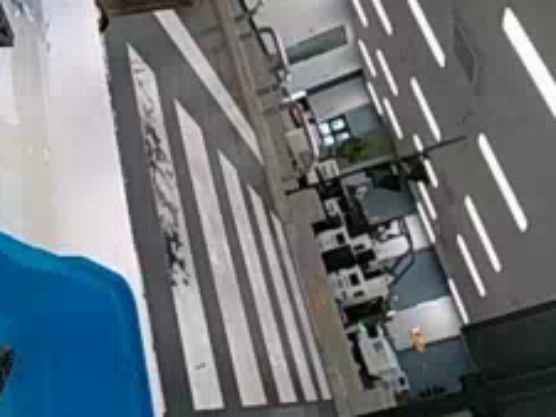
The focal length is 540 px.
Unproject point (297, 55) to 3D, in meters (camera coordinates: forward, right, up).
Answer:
(8.301, 0.275, 2.366)

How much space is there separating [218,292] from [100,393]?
304.2 cm

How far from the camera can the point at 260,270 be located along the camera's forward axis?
475.7 centimetres

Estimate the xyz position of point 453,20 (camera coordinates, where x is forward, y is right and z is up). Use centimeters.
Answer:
(594.9, 184.7, 201.8)

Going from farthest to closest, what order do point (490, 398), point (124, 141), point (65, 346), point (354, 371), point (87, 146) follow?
point (354, 371) > point (124, 141) > point (490, 398) > point (87, 146) > point (65, 346)

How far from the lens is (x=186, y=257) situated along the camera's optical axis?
9.965 feet

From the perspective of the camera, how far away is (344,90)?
8.41 m

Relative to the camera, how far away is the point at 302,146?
8369mm

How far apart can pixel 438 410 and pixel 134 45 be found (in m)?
2.95

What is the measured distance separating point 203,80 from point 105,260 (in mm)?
4907

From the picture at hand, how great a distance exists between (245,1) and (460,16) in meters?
3.55

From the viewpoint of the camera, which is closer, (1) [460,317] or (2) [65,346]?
(2) [65,346]

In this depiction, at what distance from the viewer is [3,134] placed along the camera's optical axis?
443mm

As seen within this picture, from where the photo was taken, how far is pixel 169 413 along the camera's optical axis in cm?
225.6

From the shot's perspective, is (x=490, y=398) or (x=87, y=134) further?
(x=490, y=398)

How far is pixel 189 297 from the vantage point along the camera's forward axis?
2.87 meters

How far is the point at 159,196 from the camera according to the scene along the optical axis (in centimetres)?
298.7

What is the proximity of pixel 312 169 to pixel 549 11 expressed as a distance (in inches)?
183.72

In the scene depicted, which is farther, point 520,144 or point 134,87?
point 520,144

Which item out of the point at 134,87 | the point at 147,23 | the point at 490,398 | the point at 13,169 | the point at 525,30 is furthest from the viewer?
the point at 525,30

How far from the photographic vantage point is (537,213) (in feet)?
19.18

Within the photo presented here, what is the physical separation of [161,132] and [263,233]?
2312 mm

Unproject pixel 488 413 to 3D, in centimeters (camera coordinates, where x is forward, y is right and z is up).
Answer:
(145.4, 52.5, -52.1)
